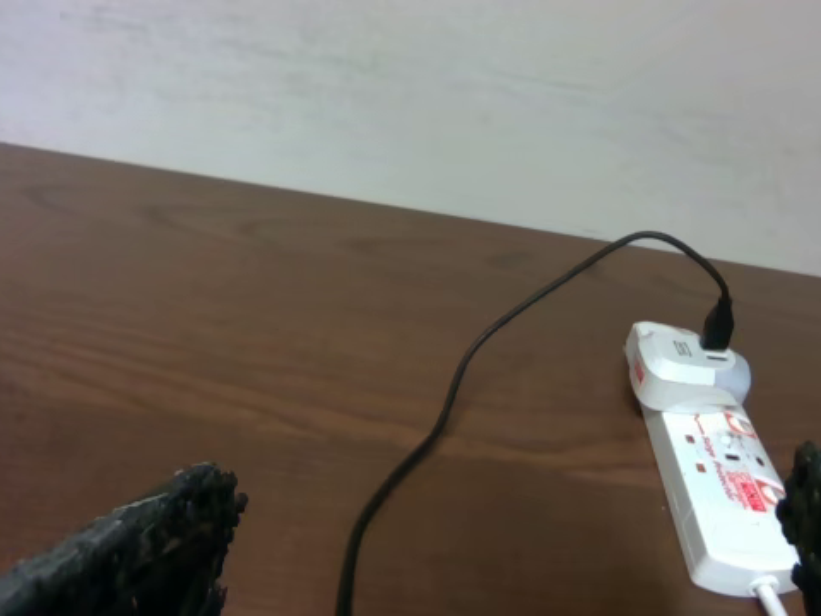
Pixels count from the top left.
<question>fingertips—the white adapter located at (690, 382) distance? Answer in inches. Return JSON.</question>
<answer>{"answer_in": 10.6}</answer>
